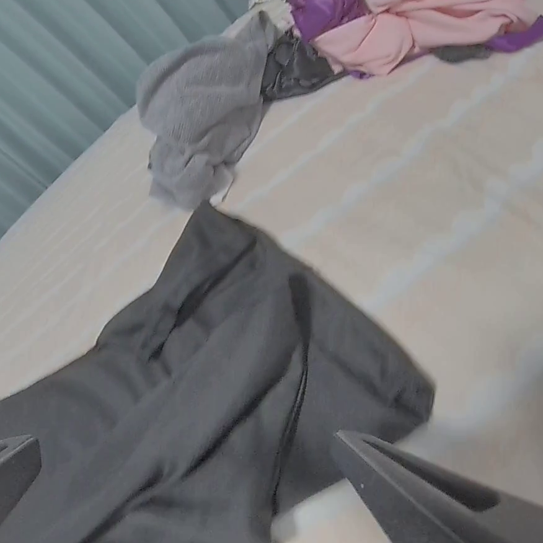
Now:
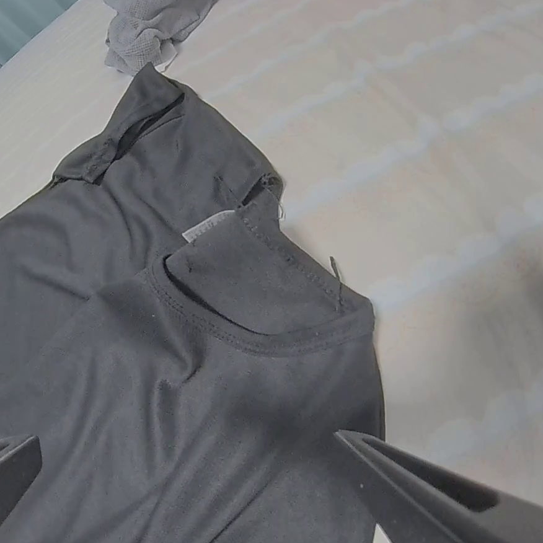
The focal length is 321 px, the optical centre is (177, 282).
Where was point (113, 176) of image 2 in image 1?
[173, 350]
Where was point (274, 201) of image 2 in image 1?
[424, 421]
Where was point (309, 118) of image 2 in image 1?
[445, 274]
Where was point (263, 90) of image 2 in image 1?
[365, 229]
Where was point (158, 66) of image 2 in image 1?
[214, 198]
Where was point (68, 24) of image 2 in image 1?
[107, 145]
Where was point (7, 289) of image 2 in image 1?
[45, 479]
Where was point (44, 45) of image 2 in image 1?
[86, 167]
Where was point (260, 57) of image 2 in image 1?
[346, 181]
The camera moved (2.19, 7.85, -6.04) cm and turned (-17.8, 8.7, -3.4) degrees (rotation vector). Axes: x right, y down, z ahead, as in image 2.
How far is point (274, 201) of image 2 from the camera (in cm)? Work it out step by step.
Match in image 1: (424, 421)
Lens distortion: too large to triangulate
Depth ≈ 19.9 cm
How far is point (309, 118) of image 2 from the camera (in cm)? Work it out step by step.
Match in image 1: (445, 274)
Lens distortion: too large to triangulate
Depth ≈ 20.9 cm
